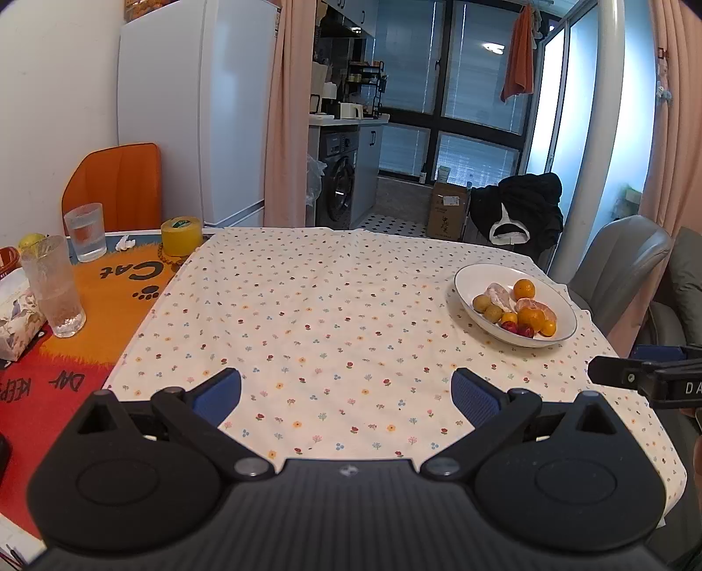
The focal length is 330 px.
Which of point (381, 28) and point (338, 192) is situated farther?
point (381, 28)

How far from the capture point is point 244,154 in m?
1.08

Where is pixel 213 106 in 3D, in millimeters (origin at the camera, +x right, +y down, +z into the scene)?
(-422, -589, 843)

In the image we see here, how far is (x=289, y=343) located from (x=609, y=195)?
146.2cm

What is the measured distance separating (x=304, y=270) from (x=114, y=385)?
1.089ft

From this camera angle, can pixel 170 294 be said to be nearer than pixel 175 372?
No

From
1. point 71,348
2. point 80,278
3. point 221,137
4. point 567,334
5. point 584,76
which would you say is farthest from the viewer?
point 584,76

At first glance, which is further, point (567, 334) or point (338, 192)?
point (338, 192)

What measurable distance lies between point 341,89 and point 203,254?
2657 mm

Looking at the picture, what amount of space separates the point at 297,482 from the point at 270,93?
1336 millimetres

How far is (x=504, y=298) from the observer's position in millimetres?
470

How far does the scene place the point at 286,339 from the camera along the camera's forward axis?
378 mm

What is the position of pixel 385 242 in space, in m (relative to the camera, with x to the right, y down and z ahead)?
(0.074, -0.103, 0.642)

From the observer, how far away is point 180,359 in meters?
0.33

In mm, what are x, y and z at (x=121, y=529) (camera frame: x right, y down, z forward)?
(-38, 39, 34)

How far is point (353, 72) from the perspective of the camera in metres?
2.42

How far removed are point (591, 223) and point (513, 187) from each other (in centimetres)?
39.6

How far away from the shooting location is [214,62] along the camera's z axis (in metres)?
0.76

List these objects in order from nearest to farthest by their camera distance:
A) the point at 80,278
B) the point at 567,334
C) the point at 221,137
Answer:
the point at 567,334 < the point at 80,278 < the point at 221,137

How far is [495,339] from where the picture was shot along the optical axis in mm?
414

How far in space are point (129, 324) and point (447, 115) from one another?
2867 mm

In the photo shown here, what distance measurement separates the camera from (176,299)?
0.41 meters

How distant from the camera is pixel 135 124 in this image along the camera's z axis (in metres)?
0.91
